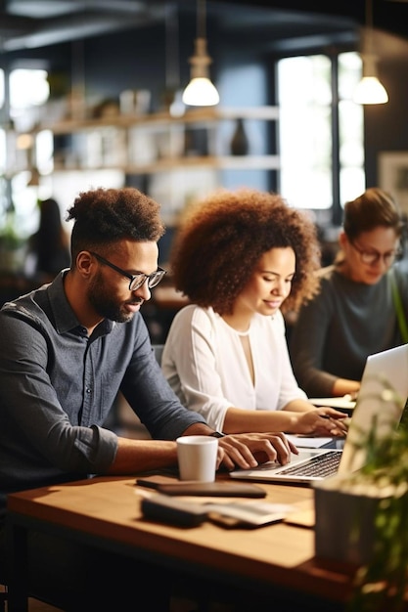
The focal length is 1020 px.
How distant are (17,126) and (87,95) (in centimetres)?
88

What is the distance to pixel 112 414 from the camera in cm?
755

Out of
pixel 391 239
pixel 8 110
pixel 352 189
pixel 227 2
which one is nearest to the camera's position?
pixel 391 239

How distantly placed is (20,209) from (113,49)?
2140 millimetres

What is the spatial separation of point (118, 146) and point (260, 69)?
64.6 inches

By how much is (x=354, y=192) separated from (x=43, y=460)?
7.66m

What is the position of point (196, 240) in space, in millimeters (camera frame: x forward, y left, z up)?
(3281, 25, 209)

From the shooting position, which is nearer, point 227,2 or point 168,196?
point 227,2

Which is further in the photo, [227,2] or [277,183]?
[277,183]

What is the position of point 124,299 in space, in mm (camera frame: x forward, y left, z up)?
(2477, 192, 15)

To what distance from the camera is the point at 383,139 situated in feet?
24.0

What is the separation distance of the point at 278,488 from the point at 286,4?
4805 millimetres

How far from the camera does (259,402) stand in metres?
3.30

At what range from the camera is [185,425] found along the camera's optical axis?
2.60 meters

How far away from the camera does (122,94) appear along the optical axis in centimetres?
1077

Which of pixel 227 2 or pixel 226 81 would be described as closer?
pixel 227 2

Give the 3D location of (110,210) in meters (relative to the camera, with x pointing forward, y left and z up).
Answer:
(2.53, 0.23, 0.24)

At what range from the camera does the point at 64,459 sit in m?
2.22

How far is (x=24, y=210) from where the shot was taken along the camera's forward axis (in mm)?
11938

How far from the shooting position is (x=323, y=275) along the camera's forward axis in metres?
4.17

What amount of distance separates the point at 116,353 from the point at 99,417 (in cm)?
17

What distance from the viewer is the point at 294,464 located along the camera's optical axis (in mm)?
2346

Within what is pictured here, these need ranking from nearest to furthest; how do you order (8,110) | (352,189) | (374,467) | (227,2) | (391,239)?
(374,467) → (391,239) → (227,2) → (352,189) → (8,110)
